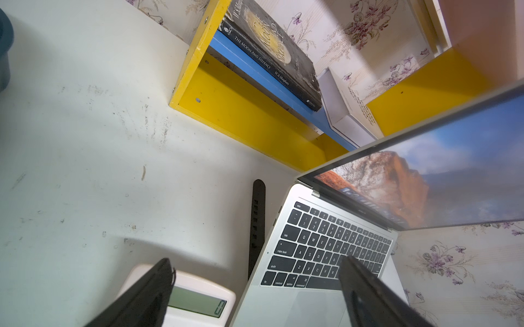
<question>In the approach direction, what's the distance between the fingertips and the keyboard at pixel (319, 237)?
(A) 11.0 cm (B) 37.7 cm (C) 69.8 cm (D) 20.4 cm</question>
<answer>A</answer>
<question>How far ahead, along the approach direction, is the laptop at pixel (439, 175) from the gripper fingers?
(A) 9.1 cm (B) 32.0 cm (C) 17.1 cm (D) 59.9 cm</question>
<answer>A</answer>
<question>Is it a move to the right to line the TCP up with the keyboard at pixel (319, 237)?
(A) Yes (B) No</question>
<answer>A</answer>
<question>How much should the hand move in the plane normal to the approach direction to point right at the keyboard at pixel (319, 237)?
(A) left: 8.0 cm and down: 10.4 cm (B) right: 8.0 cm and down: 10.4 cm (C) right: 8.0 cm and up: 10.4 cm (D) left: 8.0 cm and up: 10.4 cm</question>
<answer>B</answer>
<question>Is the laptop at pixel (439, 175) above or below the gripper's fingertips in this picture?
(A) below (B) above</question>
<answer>B</answer>
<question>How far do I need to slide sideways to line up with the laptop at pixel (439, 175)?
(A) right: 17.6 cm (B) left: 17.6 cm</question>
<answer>A</answer>
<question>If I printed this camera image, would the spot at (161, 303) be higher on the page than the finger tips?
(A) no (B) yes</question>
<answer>A</answer>
